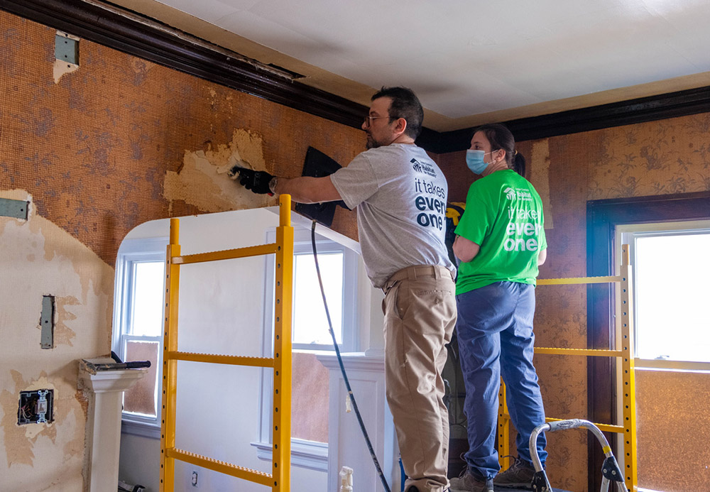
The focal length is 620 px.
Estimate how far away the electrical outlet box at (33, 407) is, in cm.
211.1
